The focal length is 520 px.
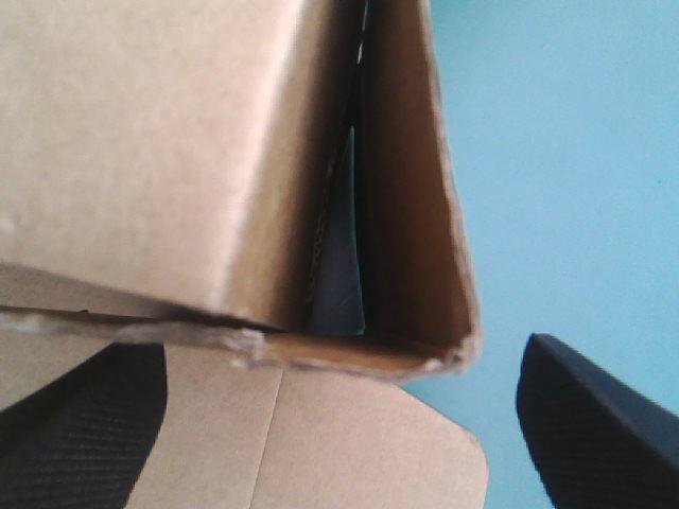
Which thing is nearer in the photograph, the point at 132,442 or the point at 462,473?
the point at 132,442

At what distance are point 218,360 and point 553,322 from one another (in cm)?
15.6

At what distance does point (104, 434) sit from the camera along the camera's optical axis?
93 mm

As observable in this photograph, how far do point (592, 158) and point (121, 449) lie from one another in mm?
244

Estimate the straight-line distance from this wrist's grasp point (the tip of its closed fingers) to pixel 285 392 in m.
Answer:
0.125

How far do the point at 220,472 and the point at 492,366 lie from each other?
0.131m

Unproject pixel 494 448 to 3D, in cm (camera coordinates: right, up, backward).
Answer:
(7.0, -9.8, -23.7)

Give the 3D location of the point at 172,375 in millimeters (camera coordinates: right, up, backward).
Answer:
(-75, -66, -238)

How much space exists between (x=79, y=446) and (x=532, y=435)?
9.0 centimetres

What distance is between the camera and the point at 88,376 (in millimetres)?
93

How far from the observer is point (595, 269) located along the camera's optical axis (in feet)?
0.825

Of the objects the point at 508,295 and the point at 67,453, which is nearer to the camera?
the point at 67,453

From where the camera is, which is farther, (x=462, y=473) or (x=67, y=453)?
(x=462, y=473)

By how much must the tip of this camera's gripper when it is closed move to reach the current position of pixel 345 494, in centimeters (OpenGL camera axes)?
(0.2, -8.4, -10.8)

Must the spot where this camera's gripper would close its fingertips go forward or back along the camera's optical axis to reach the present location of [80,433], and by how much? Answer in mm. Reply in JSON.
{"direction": "back", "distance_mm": 37}

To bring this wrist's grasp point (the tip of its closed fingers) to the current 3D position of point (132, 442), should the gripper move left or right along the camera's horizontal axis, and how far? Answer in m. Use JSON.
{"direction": "left", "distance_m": 0.042}

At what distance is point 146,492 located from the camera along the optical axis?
228 mm

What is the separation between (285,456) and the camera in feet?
0.764

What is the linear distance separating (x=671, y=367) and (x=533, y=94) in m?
0.145

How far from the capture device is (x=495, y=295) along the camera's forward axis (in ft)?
0.816

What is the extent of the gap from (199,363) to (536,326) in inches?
6.15

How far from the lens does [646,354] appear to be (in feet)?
0.805

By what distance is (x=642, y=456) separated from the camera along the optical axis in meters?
0.078

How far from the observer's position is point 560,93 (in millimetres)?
266

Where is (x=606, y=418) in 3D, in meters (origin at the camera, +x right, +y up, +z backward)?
(0.044, -0.031, -0.088)
